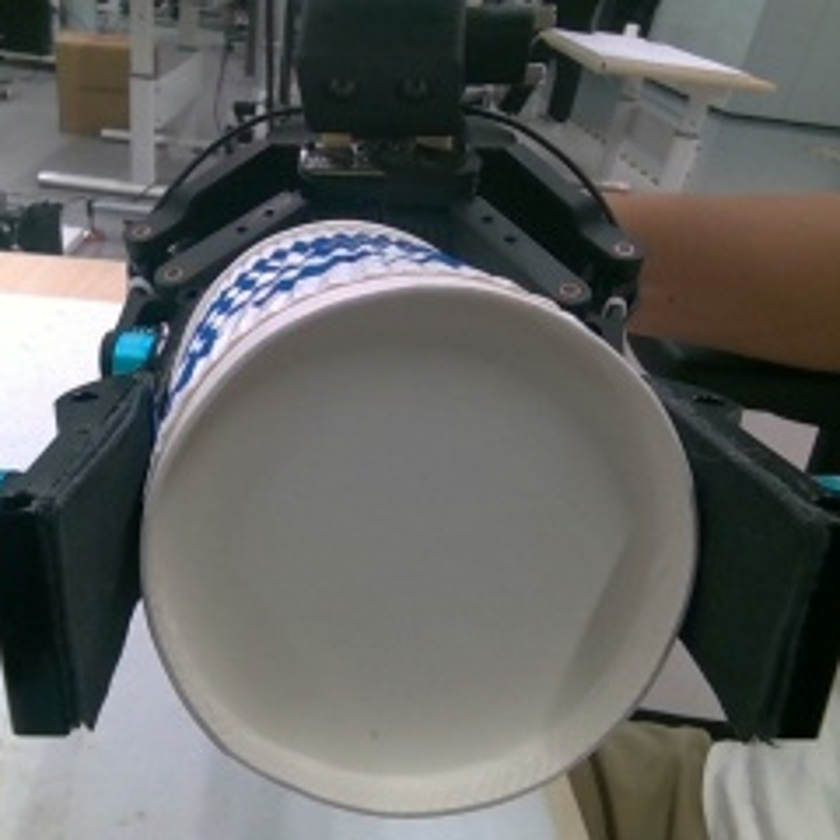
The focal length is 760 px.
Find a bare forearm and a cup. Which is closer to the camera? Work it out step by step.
Bare forearm: at (838, 278), depth ≈ 31.6 cm
Cup: at (418, 540), depth ≈ 8.5 cm
Depths: 8.5 < 31.6
Closer to the camera: cup
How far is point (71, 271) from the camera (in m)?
0.544
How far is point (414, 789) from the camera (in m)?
0.087
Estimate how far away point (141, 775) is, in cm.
22.2
